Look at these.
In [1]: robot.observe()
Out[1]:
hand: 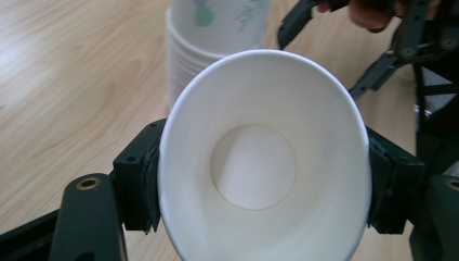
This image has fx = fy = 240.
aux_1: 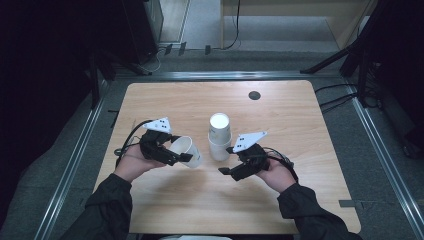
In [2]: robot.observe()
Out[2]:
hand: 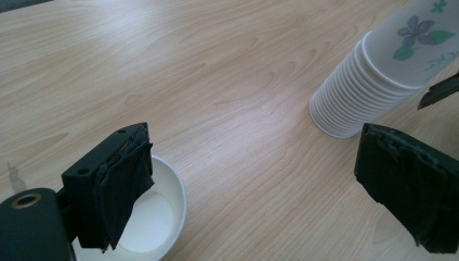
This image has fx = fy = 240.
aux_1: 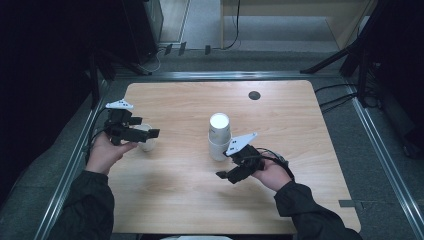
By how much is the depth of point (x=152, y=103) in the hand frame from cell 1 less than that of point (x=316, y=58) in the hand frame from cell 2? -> 105 mm
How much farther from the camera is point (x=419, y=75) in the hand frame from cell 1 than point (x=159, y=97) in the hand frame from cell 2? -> 86 mm
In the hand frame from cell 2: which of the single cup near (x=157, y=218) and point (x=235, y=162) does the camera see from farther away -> point (x=235, y=162)
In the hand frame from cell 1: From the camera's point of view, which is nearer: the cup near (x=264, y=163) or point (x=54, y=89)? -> the cup near (x=264, y=163)
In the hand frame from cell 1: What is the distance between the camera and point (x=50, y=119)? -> approximately 217 mm
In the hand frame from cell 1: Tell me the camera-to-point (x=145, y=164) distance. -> approximately 65 mm
